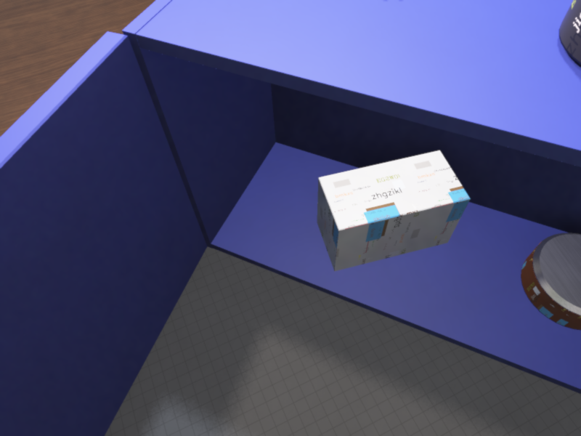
[request] What's the depth to pixel column 492, row 198? Tell me briefly.
[reply] It's about 44.9 cm away.
[request] Measure how far pixel column 141, row 331 and pixel column 547, row 363 are from each other. Tell me briefly.
[reply] ~34.8 cm
[request] please estimate depth for pixel column 322, row 246
Tell me briefly.
[reply] 44.2 cm or so.
[request] What's the depth to pixel column 279, row 155? Tell me briefly.
[reply] 51.6 cm, roughly.
[request] How far from the camera would you say pixel column 377, row 44 is? Tell me briefly.
[reply] Its depth is about 23.9 cm.
